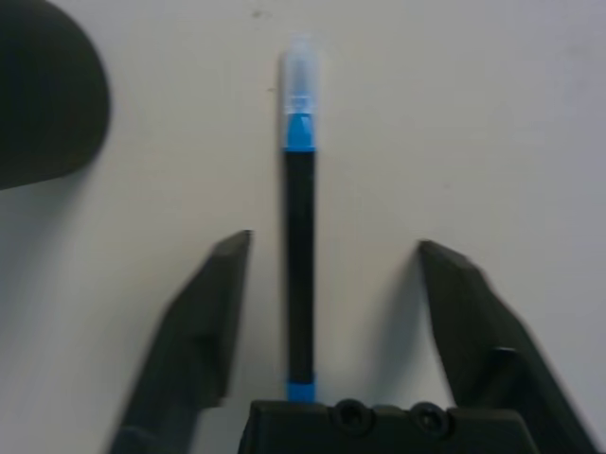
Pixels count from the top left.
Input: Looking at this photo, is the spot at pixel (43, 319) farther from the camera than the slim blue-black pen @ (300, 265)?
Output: Yes
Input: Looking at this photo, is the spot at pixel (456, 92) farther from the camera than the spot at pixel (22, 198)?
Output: No
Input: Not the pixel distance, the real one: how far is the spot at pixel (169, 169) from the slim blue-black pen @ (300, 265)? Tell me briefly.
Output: ~2.5 inches
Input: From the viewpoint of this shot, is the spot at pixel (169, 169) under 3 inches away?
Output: No
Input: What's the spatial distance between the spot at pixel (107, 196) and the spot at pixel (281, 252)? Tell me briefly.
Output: Roughly 3.0 inches.
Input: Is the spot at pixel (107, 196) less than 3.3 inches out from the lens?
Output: No
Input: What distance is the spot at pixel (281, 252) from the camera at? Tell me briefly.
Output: Depth: 5.8 inches.
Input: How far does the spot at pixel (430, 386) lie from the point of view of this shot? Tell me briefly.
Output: 5.9 inches.
